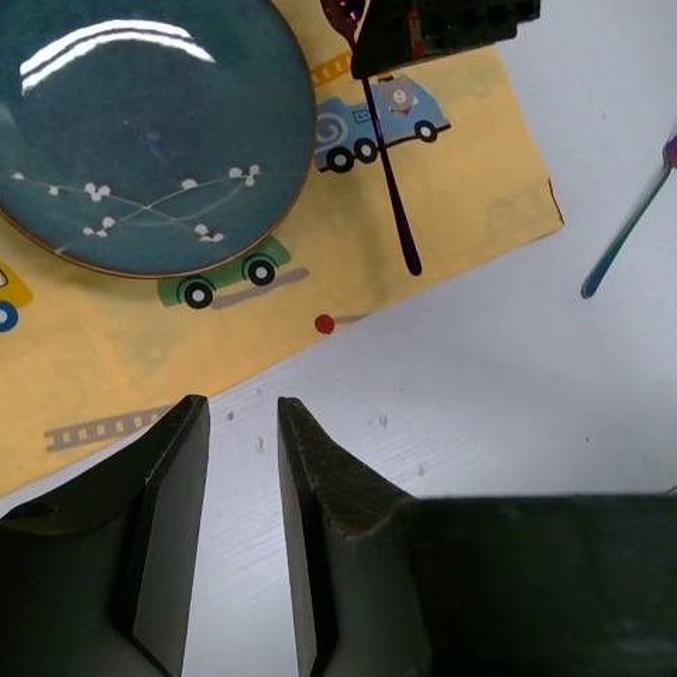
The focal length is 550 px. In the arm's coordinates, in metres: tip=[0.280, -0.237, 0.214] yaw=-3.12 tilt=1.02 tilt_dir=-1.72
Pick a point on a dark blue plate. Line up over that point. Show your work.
Dark blue plate: at (136, 133)
Going straight down, the gripper lands at: (164, 406)
Offset right in the picture ≈ -0.021 m
Offset up in the picture ≈ 0.168 m
Picture right, in the arm's axes = (cos(yaw), sin(yaw)) = (cos(-3.12), sin(-3.12)) = (-1.000, -0.022)
Picture up, in the arm's axes = (-sin(yaw), cos(yaw)) = (0.022, -1.000)
Move = offset right × picture right + offset up × picture up = -0.021 × (-1.000, -0.022) + 0.168 × (0.022, -1.000) = (0.025, -0.168) m
Goal = tip + move = (0.280, -0.237) + (0.025, -0.168) = (0.305, -0.405) m
Length of the move = √(0.025² + (-0.168)²) = 0.170 m
Lined up already (within 0.02 m)? 0.170 ≥ 0.02, so no
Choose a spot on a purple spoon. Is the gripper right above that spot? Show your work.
Purple spoon: at (346, 20)
Going straight down, the gripper lands at: (164, 406)
Offset right in the picture ≈ 0.099 m
Offset up in the picture ≈ 0.232 m
Picture right, in the arm's axes = (cos(yaw), sin(yaw)) = (cos(-3.12), sin(-3.12)) = (-1.000, -0.022)
Picture up, in the arm's axes = (-sin(yaw), cos(yaw)) = (0.022, -1.000)
Move = offset right × picture right + offset up × picture up = 0.099 × (-1.000, -0.022) + 0.232 × (0.022, -1.000) = (-0.094, -0.234) m
Goal = tip + move = (0.280, -0.237) + (-0.094, -0.234) = (0.186, -0.471) m
Length of the move = √((-0.094)² + (-0.234)²) = 0.252 m
Lined up (within 0.02 m)? 0.252 ≥ 0.02, so no
